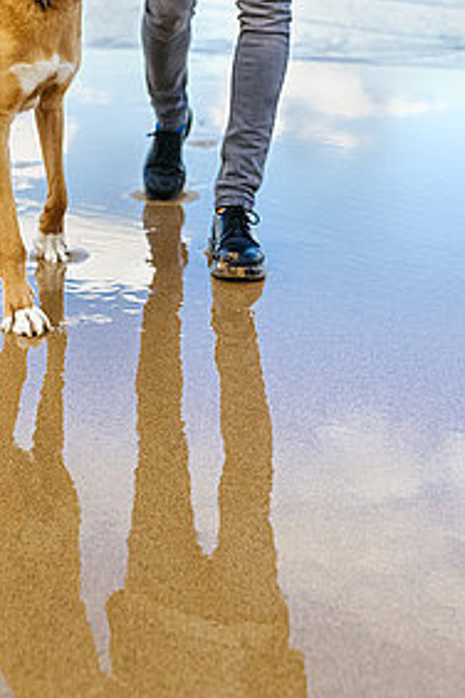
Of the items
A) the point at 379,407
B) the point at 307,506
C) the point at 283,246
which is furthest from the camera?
the point at 283,246

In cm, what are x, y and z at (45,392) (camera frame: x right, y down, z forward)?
(-38, 9, 278)

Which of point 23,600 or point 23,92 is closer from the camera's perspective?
point 23,600

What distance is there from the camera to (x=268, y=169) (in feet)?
15.5

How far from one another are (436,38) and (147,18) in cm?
410

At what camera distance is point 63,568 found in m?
2.05

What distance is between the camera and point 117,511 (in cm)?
225

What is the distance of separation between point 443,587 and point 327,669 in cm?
30

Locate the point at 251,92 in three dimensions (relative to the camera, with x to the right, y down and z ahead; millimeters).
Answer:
(53, -717, 3804)

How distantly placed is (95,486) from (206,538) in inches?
10.5

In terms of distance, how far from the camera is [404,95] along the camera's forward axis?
6.11 metres

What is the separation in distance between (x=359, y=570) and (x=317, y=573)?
6 cm

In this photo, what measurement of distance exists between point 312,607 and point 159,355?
1130 millimetres

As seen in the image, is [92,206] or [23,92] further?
[92,206]

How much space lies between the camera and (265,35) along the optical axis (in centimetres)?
377

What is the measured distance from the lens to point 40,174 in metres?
4.59

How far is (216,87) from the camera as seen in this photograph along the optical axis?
249 inches

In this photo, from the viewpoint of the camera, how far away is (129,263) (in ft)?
12.1

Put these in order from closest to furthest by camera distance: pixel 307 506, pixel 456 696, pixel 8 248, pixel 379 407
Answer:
1. pixel 456 696
2. pixel 307 506
3. pixel 379 407
4. pixel 8 248

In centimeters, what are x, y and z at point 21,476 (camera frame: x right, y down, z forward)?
(-36, 22, 236)

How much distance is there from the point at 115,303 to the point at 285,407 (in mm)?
808

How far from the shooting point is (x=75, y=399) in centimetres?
275

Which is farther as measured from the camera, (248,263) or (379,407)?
(248,263)
